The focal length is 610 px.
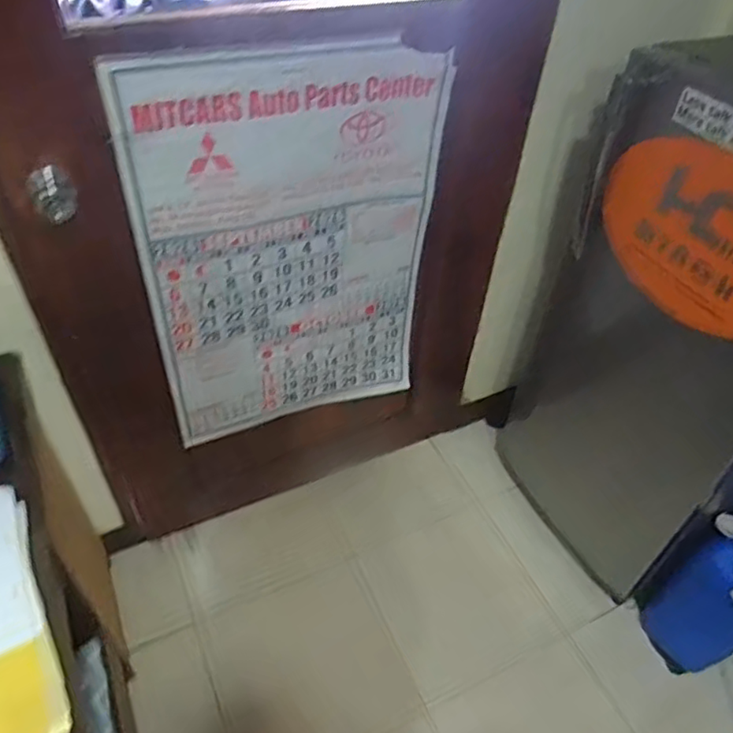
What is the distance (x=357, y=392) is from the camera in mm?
1480

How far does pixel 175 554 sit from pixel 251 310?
0.696 meters

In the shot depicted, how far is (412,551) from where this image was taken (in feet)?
4.989

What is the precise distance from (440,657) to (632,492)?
59.6 cm

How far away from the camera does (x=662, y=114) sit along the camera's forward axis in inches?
38.01

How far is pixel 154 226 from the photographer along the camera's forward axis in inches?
38.22

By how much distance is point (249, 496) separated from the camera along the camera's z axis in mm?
1528

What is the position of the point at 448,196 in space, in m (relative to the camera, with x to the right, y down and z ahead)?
(0.178, -0.370, 1.327)

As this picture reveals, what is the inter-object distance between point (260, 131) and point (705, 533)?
1.164 metres

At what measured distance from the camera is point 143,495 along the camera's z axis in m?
1.404

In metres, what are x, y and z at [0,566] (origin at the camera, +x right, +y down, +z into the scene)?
(-0.444, 0.242, 0.737)

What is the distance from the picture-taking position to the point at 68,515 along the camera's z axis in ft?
3.984

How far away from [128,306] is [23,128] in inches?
12.71

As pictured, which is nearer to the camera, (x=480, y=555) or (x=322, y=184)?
(x=322, y=184)

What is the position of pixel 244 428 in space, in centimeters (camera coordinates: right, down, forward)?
(-27.8, 14.1, 138.7)

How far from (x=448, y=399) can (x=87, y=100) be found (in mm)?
1142

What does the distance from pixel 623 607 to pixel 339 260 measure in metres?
1.081

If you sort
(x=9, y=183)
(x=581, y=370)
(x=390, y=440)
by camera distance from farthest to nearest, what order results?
(x=390, y=440), (x=581, y=370), (x=9, y=183)

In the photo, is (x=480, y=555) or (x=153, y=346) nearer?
(x=153, y=346)

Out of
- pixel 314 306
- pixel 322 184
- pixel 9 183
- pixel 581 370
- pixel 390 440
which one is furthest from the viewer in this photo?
pixel 390 440

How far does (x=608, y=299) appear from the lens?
1.305 m

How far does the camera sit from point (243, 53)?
0.849 metres

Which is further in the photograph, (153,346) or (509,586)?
(509,586)
